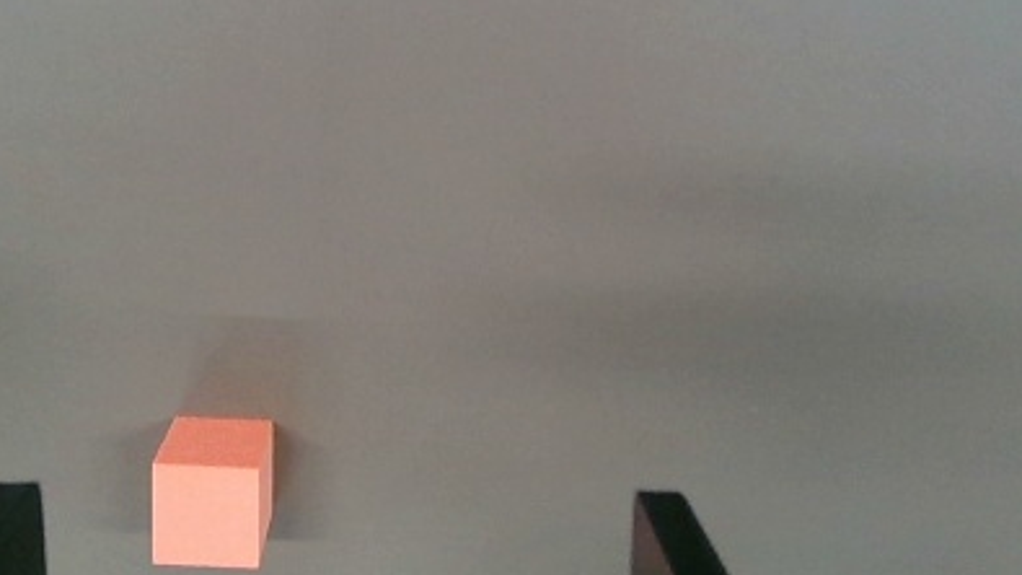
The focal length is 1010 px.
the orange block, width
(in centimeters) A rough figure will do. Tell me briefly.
7 centimetres or so.

